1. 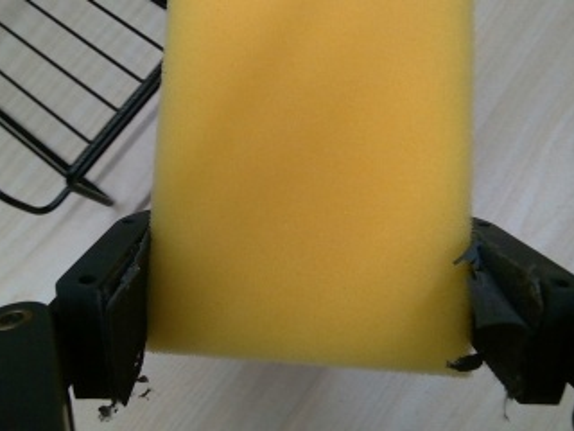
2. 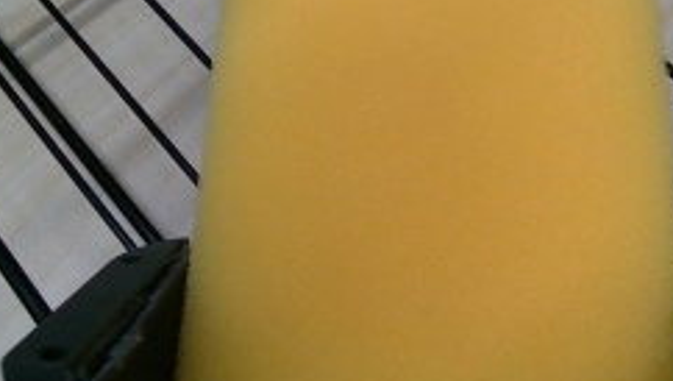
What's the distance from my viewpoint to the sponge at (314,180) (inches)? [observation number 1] I'd say 3.2 inches.
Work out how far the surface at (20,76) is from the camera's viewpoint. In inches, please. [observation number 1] I'd estimate 8.2 inches.
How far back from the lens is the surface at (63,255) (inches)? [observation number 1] 7.3 inches, roughly.
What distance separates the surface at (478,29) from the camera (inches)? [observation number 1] About 8.3 inches from the camera.
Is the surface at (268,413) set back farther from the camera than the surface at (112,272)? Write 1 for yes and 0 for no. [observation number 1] 1
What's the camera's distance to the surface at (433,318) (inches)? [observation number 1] Estimated at 3.2 inches.
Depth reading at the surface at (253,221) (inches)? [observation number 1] Approximately 3.2 inches.
